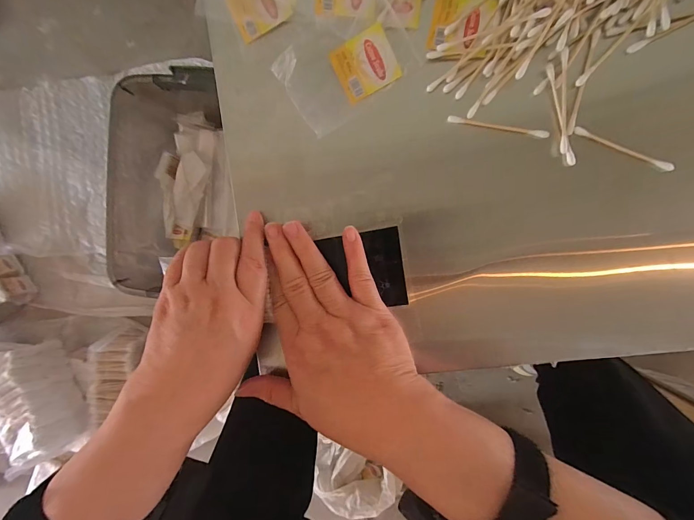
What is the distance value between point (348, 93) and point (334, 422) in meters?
0.24

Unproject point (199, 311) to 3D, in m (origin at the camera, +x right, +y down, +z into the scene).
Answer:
(-0.100, 0.035, 0.229)

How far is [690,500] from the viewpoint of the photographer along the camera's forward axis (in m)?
0.28

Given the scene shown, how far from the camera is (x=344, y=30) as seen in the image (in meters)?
0.24

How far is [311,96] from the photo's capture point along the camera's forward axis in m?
0.25

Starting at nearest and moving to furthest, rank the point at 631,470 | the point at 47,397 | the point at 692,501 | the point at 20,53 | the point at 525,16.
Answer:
the point at 525,16 < the point at 692,501 < the point at 631,470 < the point at 47,397 < the point at 20,53

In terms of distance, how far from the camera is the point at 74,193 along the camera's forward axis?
0.75m

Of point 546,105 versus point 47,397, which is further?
point 47,397

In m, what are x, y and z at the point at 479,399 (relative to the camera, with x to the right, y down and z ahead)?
(0.302, 0.318, 0.768)

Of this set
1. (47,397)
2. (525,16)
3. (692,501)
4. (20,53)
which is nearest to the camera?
(525,16)

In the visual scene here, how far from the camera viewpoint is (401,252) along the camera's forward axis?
0.862ft

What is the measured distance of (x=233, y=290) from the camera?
23.6cm

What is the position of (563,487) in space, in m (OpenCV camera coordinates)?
(0.128, 0.135, 0.200)

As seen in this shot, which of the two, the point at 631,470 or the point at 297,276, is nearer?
the point at 297,276

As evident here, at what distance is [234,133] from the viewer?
270 millimetres

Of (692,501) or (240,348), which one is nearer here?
(240,348)

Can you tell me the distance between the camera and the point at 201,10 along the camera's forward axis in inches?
10.18

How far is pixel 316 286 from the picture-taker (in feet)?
0.81

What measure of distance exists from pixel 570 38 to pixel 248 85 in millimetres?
235

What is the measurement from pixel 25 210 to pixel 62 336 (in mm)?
298

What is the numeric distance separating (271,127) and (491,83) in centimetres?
16.7

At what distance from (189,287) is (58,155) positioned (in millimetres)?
791

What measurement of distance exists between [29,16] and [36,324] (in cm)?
70.5
